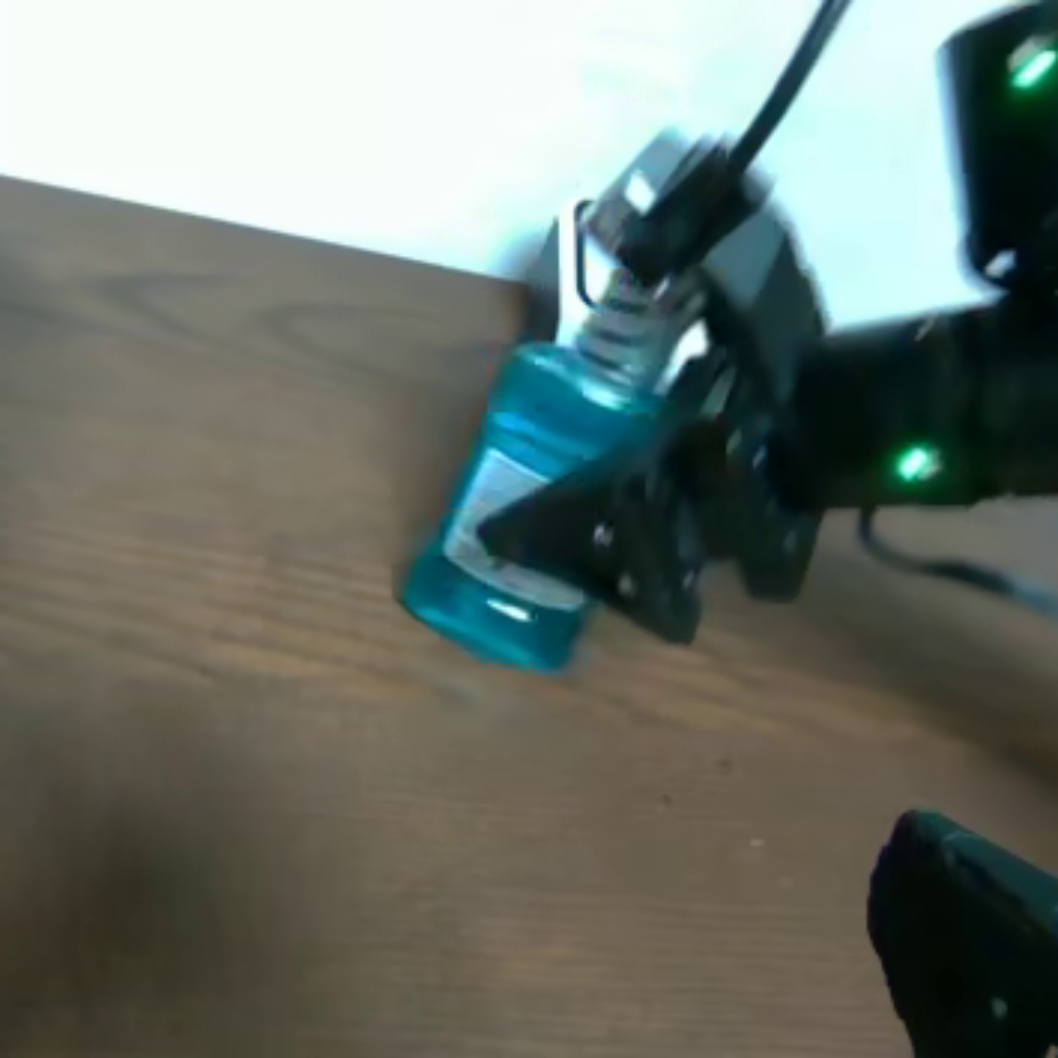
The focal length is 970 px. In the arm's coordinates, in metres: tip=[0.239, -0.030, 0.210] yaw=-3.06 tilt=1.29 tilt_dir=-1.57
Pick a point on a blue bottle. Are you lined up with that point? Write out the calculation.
Blue bottle: at (485, 608)
Spot straight below the gripper: below the image
Offset right in the image ~ 0.092 m
Offset up in the image ~ 0.223 m
Image right, in the arm's axes = (cos(yaw), sin(yaw)) = (cos(-3.06), sin(-3.06)) = (-0.997, -0.082)
Image up, in the arm's axes = (-sin(yaw), cos(yaw)) = (0.082, -0.997)
Move = offset right * image right + offset up * image up = 0.092 * (-0.997, -0.082) + 0.223 * (0.082, -0.997) = (-0.073, -0.230) m
Goal = tip + move = (0.239, -0.030) + (-0.073, -0.230) = (0.166, -0.260) m
Distance to move = sqrt((-0.073)**2 + (-0.230)**2) = 0.241 m
Lined up (within 0.02 m)? 0.241 >= 0.02, so no
